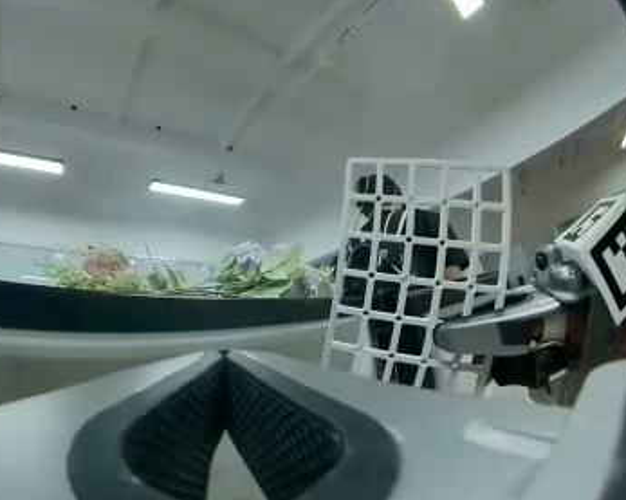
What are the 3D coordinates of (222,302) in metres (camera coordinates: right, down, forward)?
(-0.061, 0.037, 0.180)

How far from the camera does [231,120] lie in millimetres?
3322

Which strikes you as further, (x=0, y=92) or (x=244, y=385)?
(x=0, y=92)

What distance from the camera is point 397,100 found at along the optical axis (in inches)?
140.28

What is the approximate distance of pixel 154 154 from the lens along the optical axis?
3270 mm

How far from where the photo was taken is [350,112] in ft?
12.156

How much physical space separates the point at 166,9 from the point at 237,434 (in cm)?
305.2

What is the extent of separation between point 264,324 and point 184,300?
73mm

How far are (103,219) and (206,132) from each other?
2085 millimetres

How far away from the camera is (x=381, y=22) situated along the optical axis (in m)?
2.417

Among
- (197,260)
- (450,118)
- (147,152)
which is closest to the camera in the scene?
(147,152)

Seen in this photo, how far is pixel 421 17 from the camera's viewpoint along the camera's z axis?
2387 mm

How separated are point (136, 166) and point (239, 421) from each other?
4.354m

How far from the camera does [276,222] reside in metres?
5.216

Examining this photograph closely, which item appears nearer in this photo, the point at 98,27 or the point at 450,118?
the point at 98,27

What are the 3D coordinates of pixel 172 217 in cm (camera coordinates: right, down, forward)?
(-238.4, -54.3, 420.3)

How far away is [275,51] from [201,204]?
2985mm

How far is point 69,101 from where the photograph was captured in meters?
2.061

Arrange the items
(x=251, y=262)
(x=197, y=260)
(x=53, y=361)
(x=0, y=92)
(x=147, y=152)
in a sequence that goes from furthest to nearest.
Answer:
(x=197, y=260) → (x=147, y=152) → (x=0, y=92) → (x=251, y=262) → (x=53, y=361)

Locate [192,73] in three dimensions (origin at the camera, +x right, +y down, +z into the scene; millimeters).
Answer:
(-1248, -1992, 2449)

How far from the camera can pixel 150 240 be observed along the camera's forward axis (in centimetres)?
380.1

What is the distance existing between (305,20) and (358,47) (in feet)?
2.271

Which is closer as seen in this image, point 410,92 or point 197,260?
point 410,92
